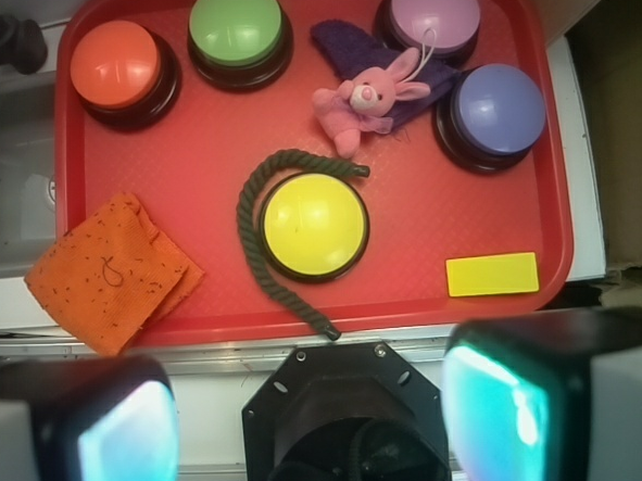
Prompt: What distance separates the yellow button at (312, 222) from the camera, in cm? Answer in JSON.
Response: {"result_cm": 25}

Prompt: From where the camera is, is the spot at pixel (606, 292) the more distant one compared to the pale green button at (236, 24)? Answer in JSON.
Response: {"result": true}

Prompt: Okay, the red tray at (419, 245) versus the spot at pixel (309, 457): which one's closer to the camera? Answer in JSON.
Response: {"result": "spot at pixel (309, 457)"}

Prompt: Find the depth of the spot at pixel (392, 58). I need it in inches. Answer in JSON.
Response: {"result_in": 11}

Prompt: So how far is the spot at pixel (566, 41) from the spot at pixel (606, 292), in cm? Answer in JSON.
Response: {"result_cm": 24}

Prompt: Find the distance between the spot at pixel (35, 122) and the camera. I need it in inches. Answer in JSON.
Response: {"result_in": 11}

